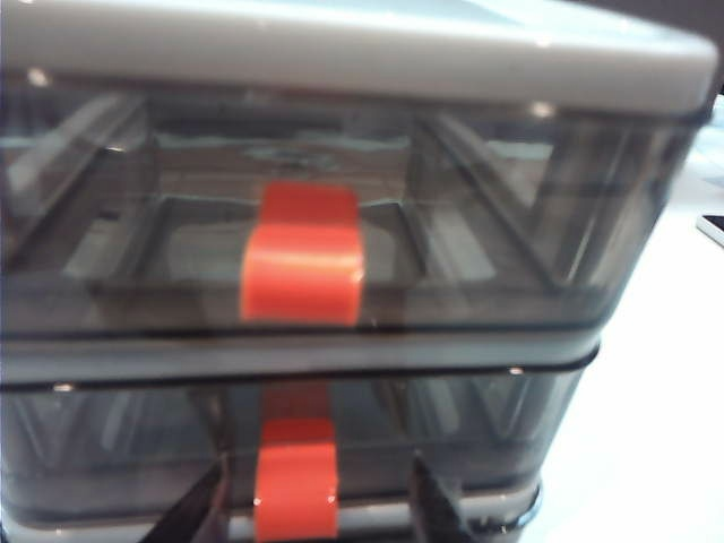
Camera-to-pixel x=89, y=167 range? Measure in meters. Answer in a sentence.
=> I'd say 0.070 metres.
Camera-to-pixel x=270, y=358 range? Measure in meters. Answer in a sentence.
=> I'd say 0.089 metres.
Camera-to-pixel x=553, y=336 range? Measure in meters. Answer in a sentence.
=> I'd say 0.099 metres.
